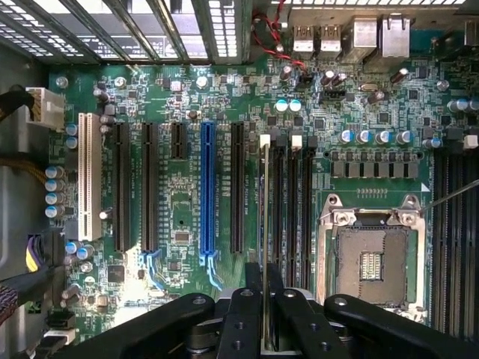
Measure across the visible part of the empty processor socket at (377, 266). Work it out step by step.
Real span ~ 4.9 cm
Edges: (337, 265), (405, 267)
Span in pixels = sqrt((405 - 337)**2 + (267 - 265)**2) = 68 px
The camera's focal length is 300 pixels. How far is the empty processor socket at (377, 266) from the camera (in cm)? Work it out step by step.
Depth = focal length * real span / span in pixels = 300 * 4.9 / 68 = 21.6 cm
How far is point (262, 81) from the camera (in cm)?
20.8
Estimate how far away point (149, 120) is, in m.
0.209
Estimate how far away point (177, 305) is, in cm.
9.7
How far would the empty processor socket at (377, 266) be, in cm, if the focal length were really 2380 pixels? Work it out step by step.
Depth = focal length * real span / span in pixels = 2380 * 4.9 / 68 = 171.5 cm
